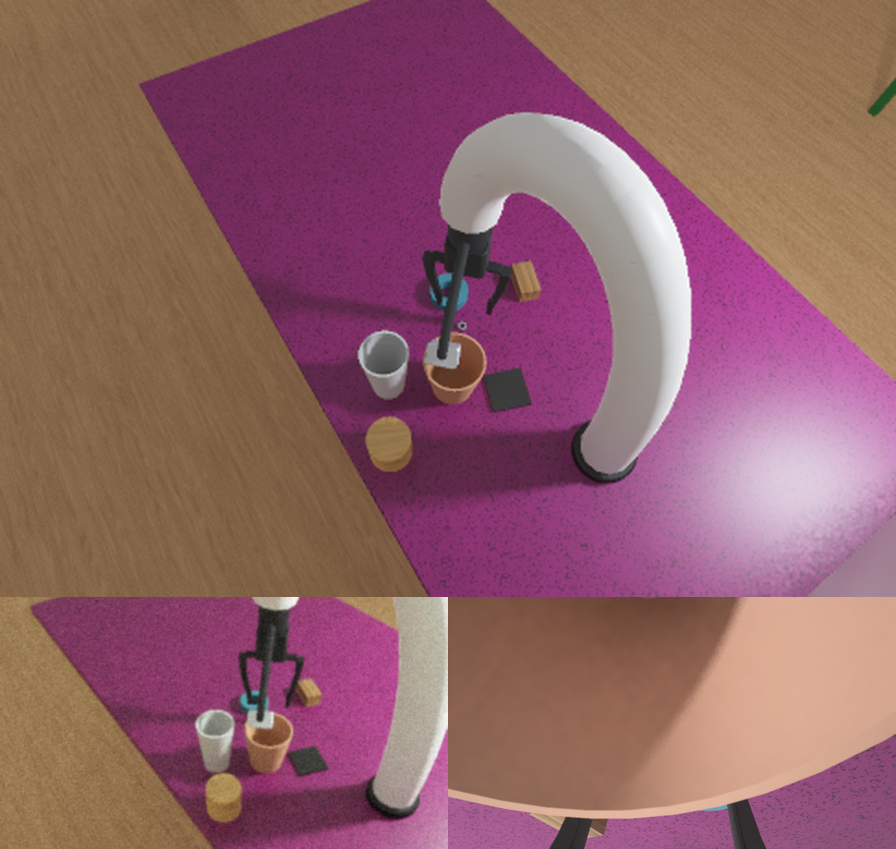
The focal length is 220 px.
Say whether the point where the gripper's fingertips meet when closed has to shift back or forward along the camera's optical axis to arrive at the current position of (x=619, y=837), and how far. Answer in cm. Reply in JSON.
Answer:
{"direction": "forward", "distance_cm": 16.4}

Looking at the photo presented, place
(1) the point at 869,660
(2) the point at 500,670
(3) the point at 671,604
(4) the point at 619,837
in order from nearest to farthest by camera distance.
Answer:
1. (1) the point at 869,660
2. (2) the point at 500,670
3. (3) the point at 671,604
4. (4) the point at 619,837

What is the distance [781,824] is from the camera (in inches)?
9.32

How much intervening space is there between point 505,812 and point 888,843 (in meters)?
0.44

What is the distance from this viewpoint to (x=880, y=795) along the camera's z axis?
19.3cm

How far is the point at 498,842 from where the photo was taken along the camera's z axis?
30.8cm

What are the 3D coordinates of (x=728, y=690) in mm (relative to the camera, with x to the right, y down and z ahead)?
(11, -6, 43)

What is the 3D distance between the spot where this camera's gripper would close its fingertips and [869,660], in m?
0.10

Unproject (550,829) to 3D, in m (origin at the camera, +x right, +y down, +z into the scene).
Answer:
(-0.148, 0.130, 0.269)

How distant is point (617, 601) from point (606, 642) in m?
0.03

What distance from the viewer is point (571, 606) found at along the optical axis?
2.82 inches

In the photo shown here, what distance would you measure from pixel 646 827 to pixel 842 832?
0.721ft

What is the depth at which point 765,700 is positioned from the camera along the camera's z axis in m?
0.04

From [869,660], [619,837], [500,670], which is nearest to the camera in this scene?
[869,660]

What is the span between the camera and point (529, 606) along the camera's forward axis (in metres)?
0.06

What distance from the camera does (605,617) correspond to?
7.8 centimetres

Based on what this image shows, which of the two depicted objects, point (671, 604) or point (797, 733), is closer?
point (797, 733)

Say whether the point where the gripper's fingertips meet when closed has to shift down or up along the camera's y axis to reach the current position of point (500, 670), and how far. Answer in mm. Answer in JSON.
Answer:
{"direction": "up", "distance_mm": 50}

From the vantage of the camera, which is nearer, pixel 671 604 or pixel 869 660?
pixel 869 660

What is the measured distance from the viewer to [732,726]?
1.50 inches

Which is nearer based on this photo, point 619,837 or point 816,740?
point 816,740

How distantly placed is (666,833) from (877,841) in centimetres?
24.6

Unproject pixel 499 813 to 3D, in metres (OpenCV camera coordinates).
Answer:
(-0.193, 0.101, 0.246)

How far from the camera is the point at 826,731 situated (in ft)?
0.09

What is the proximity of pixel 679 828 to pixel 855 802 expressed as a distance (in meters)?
0.17

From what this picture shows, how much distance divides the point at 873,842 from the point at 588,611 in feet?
1.21

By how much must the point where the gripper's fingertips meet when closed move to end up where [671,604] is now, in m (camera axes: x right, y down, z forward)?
(0.005, -0.083, -0.031)
